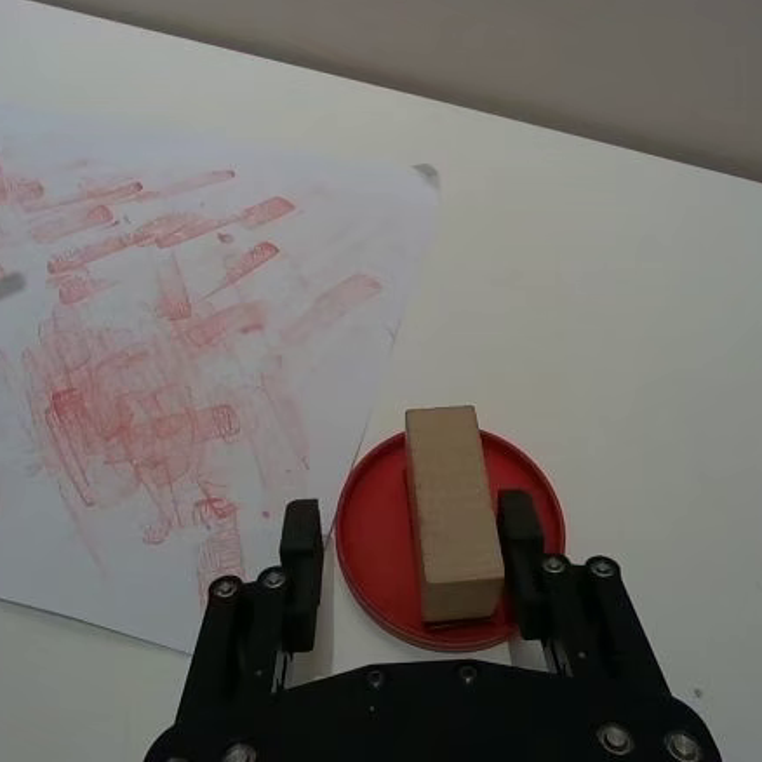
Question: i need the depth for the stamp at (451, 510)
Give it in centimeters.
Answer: 16.5

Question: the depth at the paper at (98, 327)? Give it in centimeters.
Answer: 24.6

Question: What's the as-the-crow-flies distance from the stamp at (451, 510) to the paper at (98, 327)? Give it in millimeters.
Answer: 152

